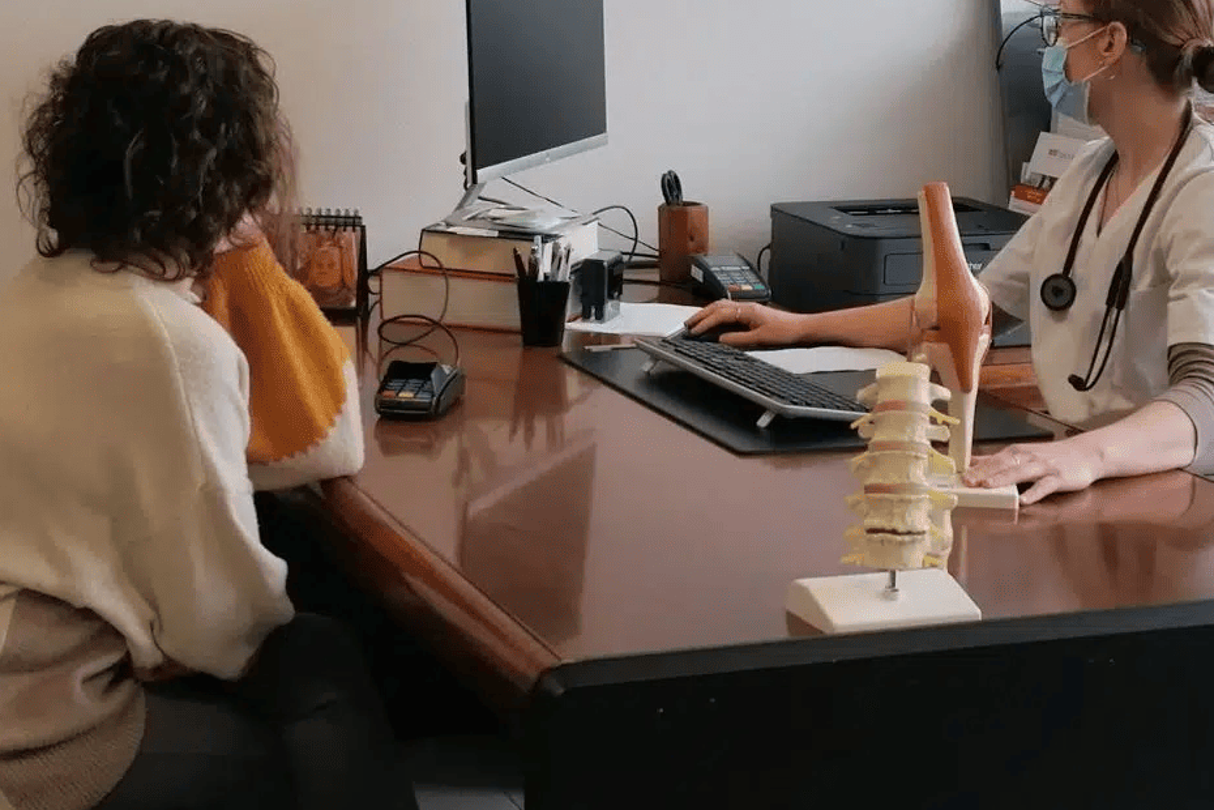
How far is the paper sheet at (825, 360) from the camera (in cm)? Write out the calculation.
Edges: (766, 362), (900, 354)
Physical span: about 17.4 cm
Span in the image = sqrt((900 - 766)^2 + (362 - 354)^2) = 134 px
Focal length: about 2170 px
Depth = focal length * physical span / span in the image = 2170 * 17.4 / 134 = 281.8 cm
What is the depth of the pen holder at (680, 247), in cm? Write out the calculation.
Edges: (684, 202), (685, 281)
Physical span: about 13.1 cm
Span in the image = sqrt((685 - 684)^2 + (281 - 202)^2) = 79 px
Depth = focal length * physical span / span in the image = 2170 * 13.1 / 79 = 359.8 cm
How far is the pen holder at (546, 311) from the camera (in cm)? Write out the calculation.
Edges: (531, 275), (531, 347)
Physical span: about 9.8 cm
Span in the image = 347 - 275 = 72 px
Depth = focal length * physical span / span in the image = 2170 * 9.8 / 72 = 295.4 cm
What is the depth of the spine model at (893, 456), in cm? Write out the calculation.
Edges: (911, 361), (896, 571)
Physical span: about 17.0 cm
Span in the image = sqrt((911 - 896)^2 + (571 - 361)^2) = 211 px
Depth = focal length * physical span / span in the image = 2170 * 17.0 / 211 = 174.8 cm
